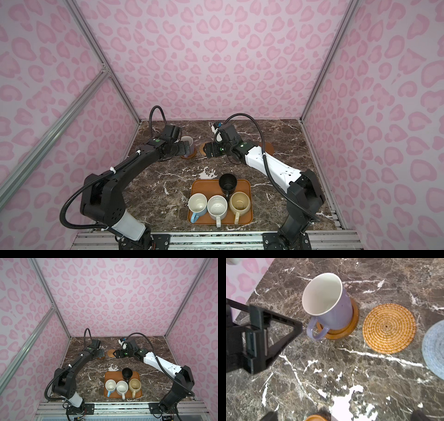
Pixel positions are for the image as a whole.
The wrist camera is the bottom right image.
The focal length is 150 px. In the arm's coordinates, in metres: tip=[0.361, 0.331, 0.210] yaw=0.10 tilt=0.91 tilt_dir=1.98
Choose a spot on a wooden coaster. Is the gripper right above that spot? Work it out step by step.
Wooden coaster: at (354, 319)
Where the gripper would land: (380, 405)
Gap right in the picture ≈ -0.038 m
Gap up in the picture ≈ 0.169 m
Picture right, in the arm's axes = (cos(yaw), sin(yaw)) = (cos(0.10), sin(0.10)) = (0.995, 0.100)
Picture up, in the arm's axes = (-sin(yaw), cos(yaw)) = (-0.100, 0.995)
Move = gap right * picture right + gap up * picture up = -0.038 * (0.995, 0.100) + 0.169 * (-0.100, 0.995) = (-0.055, 0.164) m
Target = tip + move = (0.361, 0.331) + (-0.055, 0.164) = (0.306, 0.495) m
Length of the move = sqrt((-0.055)^2 + 0.164^2) = 0.173 m
Lined up (within 0.02 m)? 0.173 >= 0.02, so no
